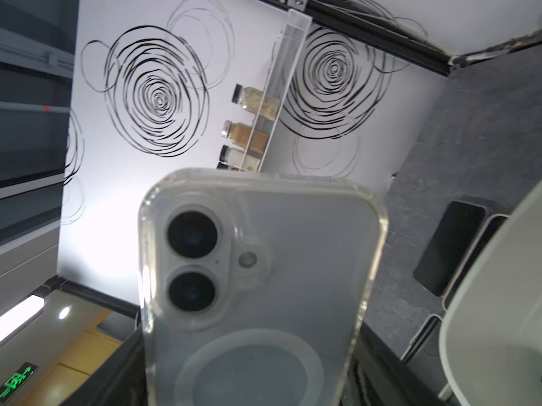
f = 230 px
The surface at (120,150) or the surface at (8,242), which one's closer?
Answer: The surface at (120,150).
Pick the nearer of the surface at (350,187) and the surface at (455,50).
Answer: The surface at (350,187).
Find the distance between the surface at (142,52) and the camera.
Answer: 591 millimeters.
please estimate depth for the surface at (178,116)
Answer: 638 millimeters.
